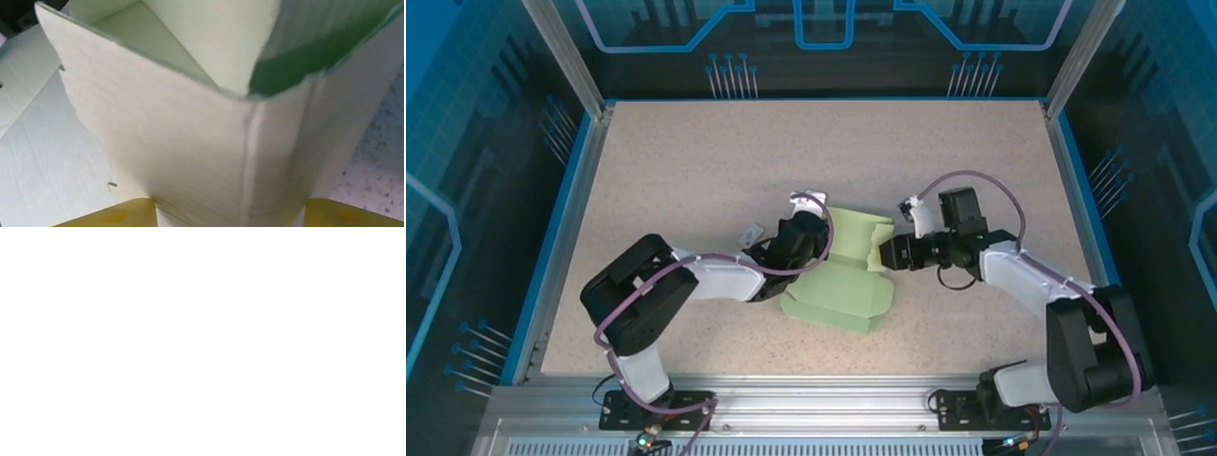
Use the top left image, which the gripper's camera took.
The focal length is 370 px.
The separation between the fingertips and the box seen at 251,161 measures 3.2 centimetres.
